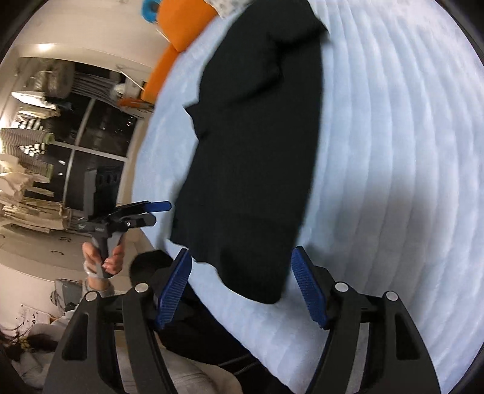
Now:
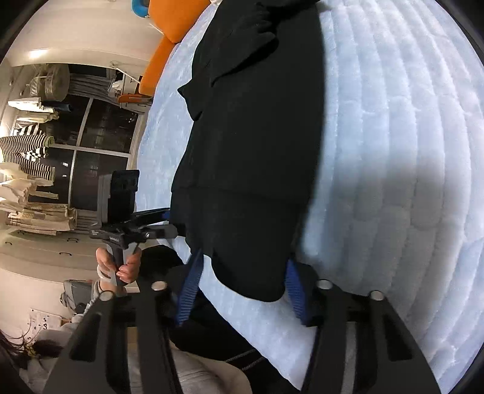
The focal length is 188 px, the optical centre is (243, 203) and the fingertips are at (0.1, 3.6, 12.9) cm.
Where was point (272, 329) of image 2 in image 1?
[262, 330]
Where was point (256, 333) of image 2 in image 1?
[248, 334]
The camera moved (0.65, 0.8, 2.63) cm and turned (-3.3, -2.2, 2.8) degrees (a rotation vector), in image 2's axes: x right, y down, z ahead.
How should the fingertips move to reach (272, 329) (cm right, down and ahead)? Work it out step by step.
Same point in image 1: (262, 330)
Lens distortion: too large to triangulate
Depth by eye ≈ 13.3 cm
Right of the camera ≈ 2.5 cm
Down from the camera ≈ 10.8 cm
Offset = (right, down, depth) − fingertips = (2.5, 10.8, 13.3) − (0.1, 3.6, 12.9) = (2.4, 7.2, 0.4) cm
Would closing now pinch that exact spot? no
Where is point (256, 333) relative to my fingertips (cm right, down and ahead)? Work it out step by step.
Same point in image 1: (248, 334)
Lens distortion: too large to triangulate
Depth by eye ≈ 14.6 cm
Right of the camera ≈ 1.2 cm
Down from the camera ≈ 12.3 cm
Offset = (right, down, depth) − fingertips = (1.2, 12.3, 14.6) − (0.1, 3.6, 12.9) = (1.1, 8.7, 1.7) cm
Would closing now pinch that exact spot? no
